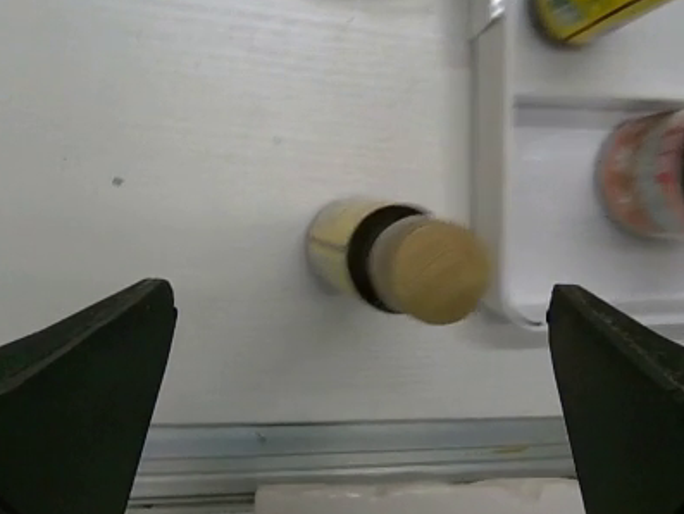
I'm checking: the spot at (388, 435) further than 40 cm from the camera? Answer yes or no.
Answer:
no
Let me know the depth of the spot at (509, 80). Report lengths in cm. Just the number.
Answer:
28.9
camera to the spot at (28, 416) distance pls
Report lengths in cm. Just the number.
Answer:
9.6
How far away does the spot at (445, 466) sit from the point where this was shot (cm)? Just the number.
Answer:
34.2
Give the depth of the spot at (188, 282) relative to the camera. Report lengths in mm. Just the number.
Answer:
318
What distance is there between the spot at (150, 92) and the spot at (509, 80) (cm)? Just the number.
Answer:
16.1
